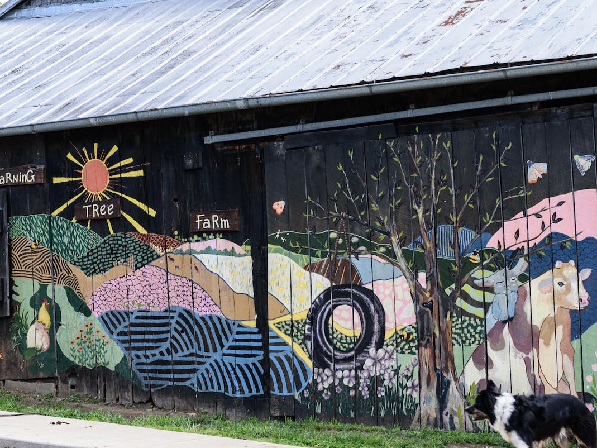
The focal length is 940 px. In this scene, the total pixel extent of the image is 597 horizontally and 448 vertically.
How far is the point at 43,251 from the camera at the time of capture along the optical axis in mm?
11718

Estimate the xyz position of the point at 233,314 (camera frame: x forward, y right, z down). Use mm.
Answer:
(10420, -727, 1004)

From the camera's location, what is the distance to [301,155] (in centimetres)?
996

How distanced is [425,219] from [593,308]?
1.81 metres

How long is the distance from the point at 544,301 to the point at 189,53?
609cm

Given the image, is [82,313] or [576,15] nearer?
[576,15]

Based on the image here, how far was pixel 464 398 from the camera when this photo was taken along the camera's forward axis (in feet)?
29.4

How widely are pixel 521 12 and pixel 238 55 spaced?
11.6 feet

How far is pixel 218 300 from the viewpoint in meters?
10.5

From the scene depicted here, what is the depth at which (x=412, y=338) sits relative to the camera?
30.4 feet

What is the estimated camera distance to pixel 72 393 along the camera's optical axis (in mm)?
11476

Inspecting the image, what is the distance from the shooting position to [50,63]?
13.9 metres

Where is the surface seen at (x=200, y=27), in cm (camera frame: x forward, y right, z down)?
(1359, -141, -285)

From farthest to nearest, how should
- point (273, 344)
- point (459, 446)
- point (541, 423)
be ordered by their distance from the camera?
point (273, 344) → point (459, 446) → point (541, 423)

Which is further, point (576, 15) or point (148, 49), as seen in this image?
point (148, 49)

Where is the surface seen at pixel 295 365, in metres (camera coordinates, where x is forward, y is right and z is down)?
(9.92, -0.03, 1.50)

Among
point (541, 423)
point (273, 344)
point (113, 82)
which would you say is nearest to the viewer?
point (541, 423)

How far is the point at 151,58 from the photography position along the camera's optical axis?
1275cm

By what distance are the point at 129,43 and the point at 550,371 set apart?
809 cm

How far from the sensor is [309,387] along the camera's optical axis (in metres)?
9.83

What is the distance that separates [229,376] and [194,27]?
5.63 metres

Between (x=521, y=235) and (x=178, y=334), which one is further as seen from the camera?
(x=178, y=334)

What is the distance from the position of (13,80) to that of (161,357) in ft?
16.7
